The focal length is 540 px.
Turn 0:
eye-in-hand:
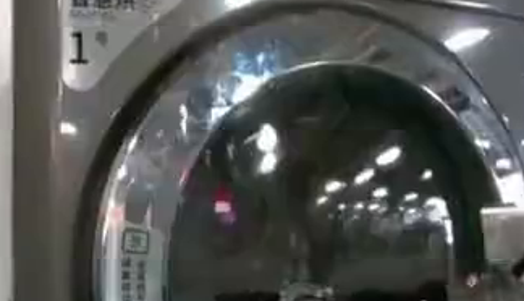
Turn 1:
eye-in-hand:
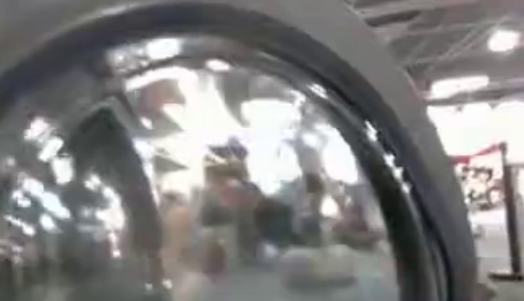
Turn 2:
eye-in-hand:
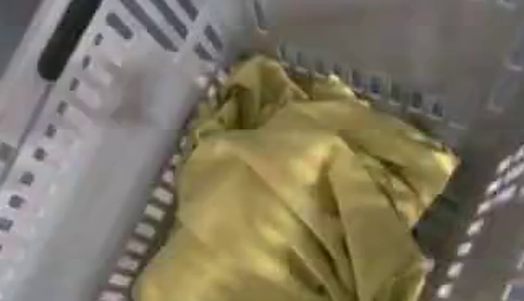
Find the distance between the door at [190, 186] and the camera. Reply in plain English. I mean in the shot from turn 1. Around 34.3 centimeters.
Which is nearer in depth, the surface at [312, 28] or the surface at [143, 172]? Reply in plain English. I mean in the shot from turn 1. The surface at [143, 172] is closest.
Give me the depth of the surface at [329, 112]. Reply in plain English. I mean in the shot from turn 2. About 41.3 centimeters.
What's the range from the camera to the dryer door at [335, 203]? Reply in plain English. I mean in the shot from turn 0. Somewhere near 65.1 centimeters.
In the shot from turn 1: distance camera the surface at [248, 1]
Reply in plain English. About 36.8 centimeters from the camera.
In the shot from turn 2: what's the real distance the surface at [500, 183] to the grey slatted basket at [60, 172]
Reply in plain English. Just about 31.6 centimeters.
